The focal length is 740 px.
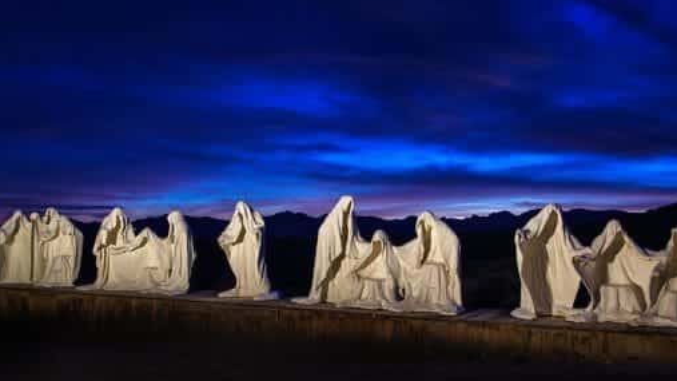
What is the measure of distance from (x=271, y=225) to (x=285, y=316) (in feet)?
102

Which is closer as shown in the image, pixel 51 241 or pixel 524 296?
pixel 524 296

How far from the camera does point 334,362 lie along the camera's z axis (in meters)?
11.8

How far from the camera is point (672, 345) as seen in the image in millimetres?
10436

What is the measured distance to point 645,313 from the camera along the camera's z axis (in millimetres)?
11533

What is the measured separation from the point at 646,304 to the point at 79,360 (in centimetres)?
952

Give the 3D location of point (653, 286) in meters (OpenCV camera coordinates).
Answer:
(4.96, 1.51, 11.60)

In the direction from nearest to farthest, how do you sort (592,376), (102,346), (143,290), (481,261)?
(592,376) < (102,346) < (143,290) < (481,261)

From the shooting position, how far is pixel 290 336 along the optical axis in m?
13.8

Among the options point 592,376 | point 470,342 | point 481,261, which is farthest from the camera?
point 481,261

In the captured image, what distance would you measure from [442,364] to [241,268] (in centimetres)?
594

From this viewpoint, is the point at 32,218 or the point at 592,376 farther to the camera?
the point at 32,218

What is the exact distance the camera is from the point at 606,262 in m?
12.2

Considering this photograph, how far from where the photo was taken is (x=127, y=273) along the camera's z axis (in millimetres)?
18111

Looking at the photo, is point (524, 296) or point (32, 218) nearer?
point (524, 296)

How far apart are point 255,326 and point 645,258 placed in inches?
279

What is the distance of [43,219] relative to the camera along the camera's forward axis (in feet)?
65.2

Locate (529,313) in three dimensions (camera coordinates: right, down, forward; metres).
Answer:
(3.18, 2.05, 12.34)

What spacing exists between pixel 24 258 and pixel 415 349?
12.6 m

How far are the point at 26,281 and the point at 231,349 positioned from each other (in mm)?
9396

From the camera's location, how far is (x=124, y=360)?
12.7 meters

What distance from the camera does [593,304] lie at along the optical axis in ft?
39.9

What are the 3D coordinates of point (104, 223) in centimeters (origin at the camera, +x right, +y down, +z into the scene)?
(-583, 83, 1869)
